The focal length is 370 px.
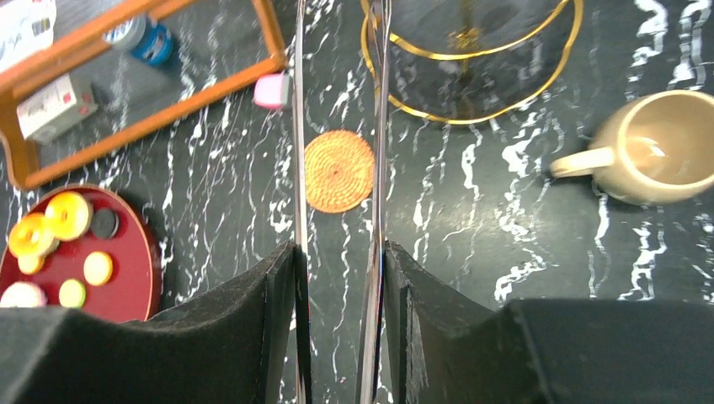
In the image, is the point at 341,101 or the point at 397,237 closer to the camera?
the point at 397,237

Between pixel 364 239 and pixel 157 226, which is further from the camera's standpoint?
pixel 157 226

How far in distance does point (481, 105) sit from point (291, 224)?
0.919 ft

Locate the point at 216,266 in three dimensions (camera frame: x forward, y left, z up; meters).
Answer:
(0.507, 0.196, -0.084)

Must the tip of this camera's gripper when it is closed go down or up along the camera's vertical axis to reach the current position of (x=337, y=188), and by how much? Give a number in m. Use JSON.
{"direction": "up", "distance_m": 0.039}

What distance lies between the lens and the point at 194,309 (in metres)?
0.08

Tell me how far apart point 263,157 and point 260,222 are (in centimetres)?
9.0

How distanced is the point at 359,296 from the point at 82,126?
1.769 feet

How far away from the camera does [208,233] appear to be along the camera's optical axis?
51.6 cm

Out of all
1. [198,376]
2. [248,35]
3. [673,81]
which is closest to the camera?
[198,376]

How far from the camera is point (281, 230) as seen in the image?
48.7cm

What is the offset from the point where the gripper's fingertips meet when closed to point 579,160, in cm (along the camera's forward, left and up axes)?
(18.5, -21.3, 5.9)

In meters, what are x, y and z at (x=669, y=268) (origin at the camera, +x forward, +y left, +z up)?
(0.370, -0.320, -0.065)

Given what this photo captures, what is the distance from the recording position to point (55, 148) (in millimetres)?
610

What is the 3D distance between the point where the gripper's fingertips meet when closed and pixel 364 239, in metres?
0.31

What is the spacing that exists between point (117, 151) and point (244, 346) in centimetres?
62.7

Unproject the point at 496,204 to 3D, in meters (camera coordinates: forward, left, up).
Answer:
(0.420, -0.160, 0.001)

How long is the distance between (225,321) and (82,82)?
68.6 centimetres

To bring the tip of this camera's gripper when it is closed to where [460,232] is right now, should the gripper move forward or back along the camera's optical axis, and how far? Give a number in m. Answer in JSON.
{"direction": "forward", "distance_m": 0.278}

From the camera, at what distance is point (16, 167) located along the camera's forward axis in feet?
1.91

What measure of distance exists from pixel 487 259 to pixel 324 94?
29.6cm

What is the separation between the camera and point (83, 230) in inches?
21.53

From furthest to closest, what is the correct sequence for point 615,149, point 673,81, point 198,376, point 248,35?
point 248,35, point 673,81, point 615,149, point 198,376

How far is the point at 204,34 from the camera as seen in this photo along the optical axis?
1.825 ft

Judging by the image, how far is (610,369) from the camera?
3.0 centimetres

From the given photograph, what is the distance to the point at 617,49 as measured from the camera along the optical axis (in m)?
0.41

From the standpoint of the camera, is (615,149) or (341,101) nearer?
(615,149)
